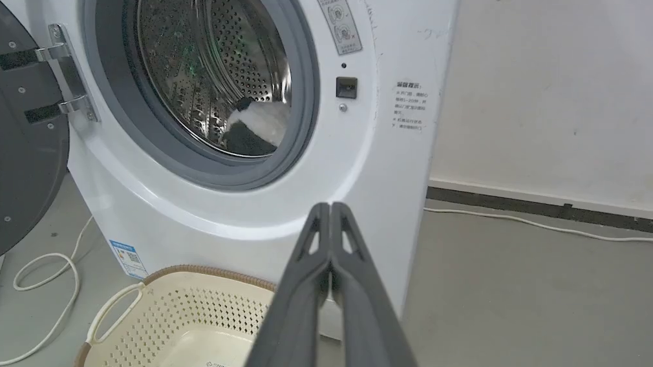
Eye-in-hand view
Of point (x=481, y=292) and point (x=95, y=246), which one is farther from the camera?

point (x=95, y=246)

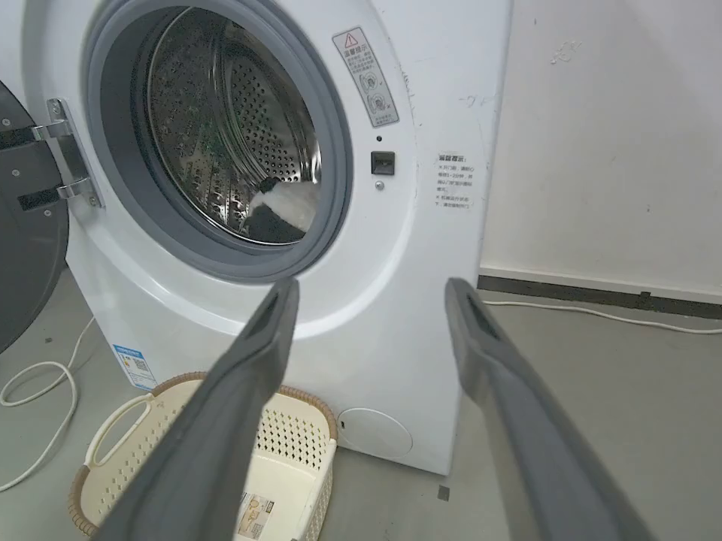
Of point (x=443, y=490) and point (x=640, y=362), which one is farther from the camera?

point (x=640, y=362)

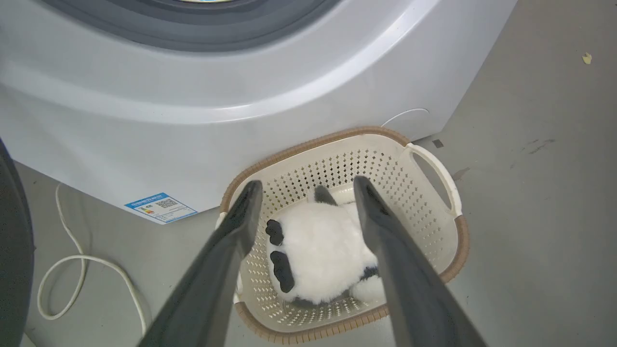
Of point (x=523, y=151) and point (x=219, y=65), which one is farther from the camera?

point (x=523, y=151)

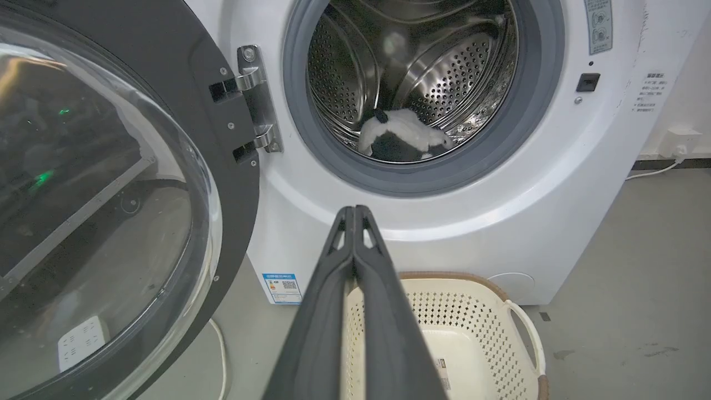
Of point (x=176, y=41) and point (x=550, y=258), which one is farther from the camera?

point (x=550, y=258)

